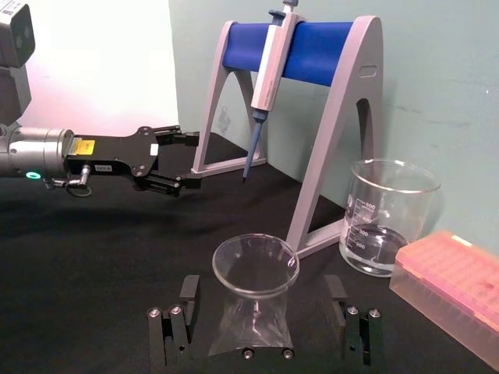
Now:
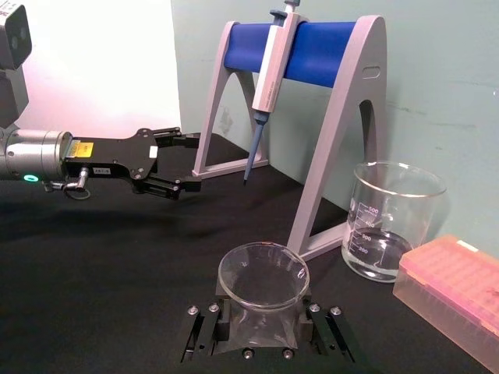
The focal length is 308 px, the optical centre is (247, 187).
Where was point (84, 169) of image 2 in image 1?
[86, 166]
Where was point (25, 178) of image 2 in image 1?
[27, 175]
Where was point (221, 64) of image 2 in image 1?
[220, 63]
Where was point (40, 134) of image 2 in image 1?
[42, 132]
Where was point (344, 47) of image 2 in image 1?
[341, 46]
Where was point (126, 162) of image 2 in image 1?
[127, 159]
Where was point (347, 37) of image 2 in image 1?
[344, 36]
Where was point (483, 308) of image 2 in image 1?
[476, 299]
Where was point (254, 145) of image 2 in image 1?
[253, 143]
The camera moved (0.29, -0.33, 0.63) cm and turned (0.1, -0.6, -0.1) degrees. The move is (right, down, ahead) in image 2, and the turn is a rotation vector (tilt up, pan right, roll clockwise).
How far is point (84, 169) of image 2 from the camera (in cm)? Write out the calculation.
In image 1: (86, 166)
Lens distortion: small
Corrected for the turn = (86, 166) rotated by (-0.1, 0.6, 0.1) degrees = (90, 166)
Shift in x = 90 - 84 = 6 px, too small to triangulate
Depth by eye: about 33.4 cm
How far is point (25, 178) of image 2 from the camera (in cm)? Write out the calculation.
In image 1: (27, 175)
Lens distortion: small
Corrected for the turn = (27, 175) rotated by (-0.1, 0.6, 0.1) degrees = (32, 175)
Shift in x = 32 - 25 = 7 px, too small to triangulate
Depth by eye: about 32.8 cm
